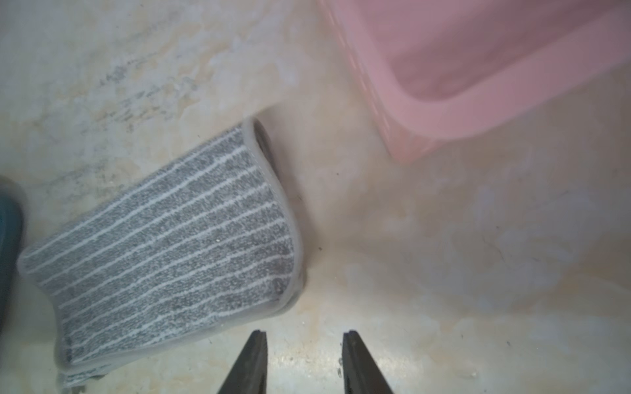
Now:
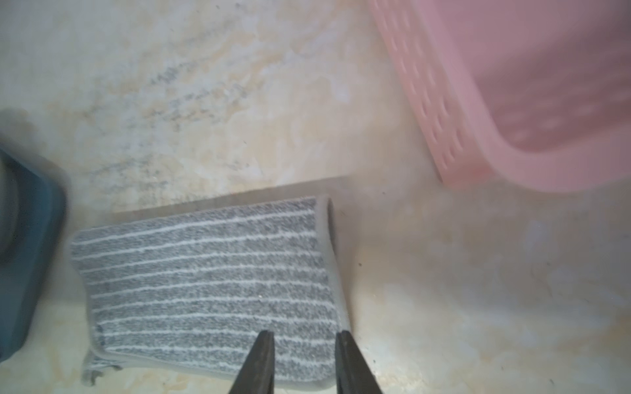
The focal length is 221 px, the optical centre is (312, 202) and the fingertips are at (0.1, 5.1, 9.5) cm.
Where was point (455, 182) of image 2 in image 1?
[401, 153]
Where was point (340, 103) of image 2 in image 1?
[289, 87]
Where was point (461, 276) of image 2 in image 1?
[417, 249]
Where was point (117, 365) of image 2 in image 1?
[96, 374]
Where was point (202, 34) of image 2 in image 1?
[148, 28]
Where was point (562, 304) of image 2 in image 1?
[512, 266]
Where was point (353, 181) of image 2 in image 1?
[307, 165]
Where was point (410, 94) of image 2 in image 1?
[352, 69]
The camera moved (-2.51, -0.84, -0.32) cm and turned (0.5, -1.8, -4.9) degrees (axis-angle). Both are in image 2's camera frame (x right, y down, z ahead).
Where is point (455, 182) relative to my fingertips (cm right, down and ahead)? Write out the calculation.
Match in image 1: (401, 153)
Lens distortion: small
Without the rotation = (401, 153) rotated by (-0.5, 1.8, 4.9) degrees = (413, 163)
Shift in x = 413 − 455 = -42 px
Pixels from centre = 413 − 312 = 101 px
Depth = (focal length × move right − pixels from centre × move ahead) / shift = (221 × (-2.51) − 101 × (-0.32)) / (-42) = (-554.71 − (-32.32)) / (-42) = -522.39 / (-42) = 12.4 cm
Right of the camera = (x − centre x) × depth / focal length = (455 − 312) × 12.4 / 221 = 8.0 cm
Down from the camera = (y − centre y) × depth / focal length = (182 − 202) × 12.4 / 221 = -1.1 cm
Offset = (right, down, depth) − fingertips = (8.0, -1.1, 12.4) − (0.1, 5.1, 9.5) = (7.9, -6.2, 2.9) cm
Is that point where the fingertips would close? no
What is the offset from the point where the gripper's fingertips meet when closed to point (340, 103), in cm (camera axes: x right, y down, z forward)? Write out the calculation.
Match in image 1: (289, 87)
Lens distortion: small
Without the rotation = (289, 87) rotated by (-0.5, 1.8, 4.9) degrees = (306, 88)
Shift in x = 306 − 340 = -34 px
Pixels from centre = 306 − 312 = -6 px
Depth = (focal length × move right − pixels from centre × move ahead) / shift = (221 × (-2.51) − (-6) × (-0.32)) / (-34) = (-554.71 − 1.92) / (-34) = -556.63 / (-34) = 16.4 cm
Right of the camera ≈ 2.1 cm
Down from the camera ≈ -6.8 cm
Offset = (right, down, depth) − fingertips = (2.1, -6.8, 16.4) − (0.1, 5.1, 9.5) = (2.0, -11.9, 6.9) cm
Is that point where the fingertips would close? no
